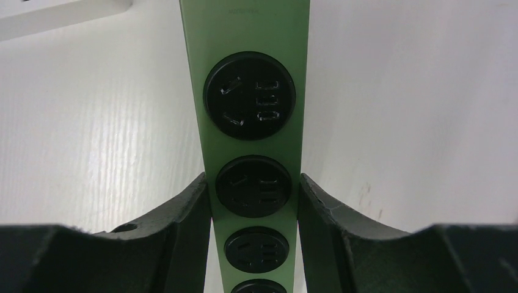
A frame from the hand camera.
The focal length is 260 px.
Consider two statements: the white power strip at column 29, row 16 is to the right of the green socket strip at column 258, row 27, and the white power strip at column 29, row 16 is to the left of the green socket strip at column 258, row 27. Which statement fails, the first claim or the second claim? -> the first claim
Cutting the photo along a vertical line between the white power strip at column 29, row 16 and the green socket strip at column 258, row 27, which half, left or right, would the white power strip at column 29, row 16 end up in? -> left
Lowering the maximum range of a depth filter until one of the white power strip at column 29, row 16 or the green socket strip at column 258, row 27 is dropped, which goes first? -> the white power strip
